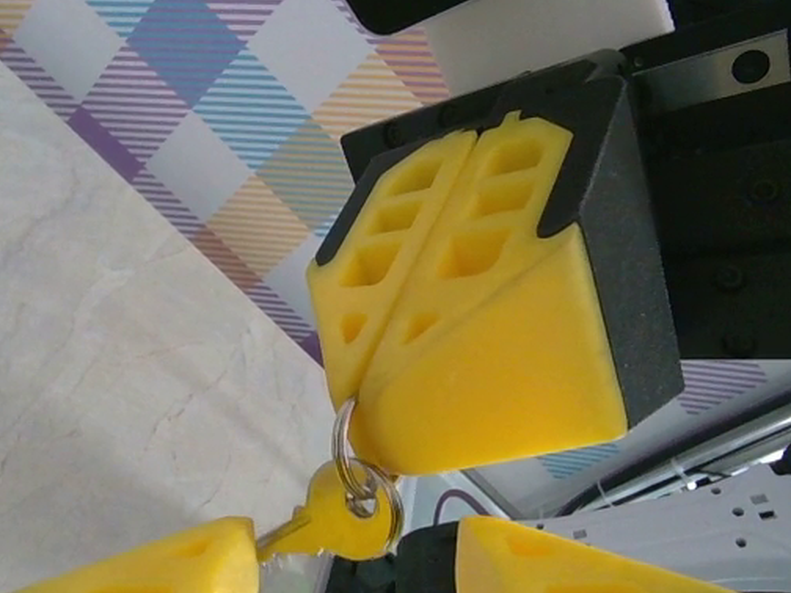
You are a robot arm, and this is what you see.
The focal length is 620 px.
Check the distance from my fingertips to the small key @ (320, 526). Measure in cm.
0.7 centimetres
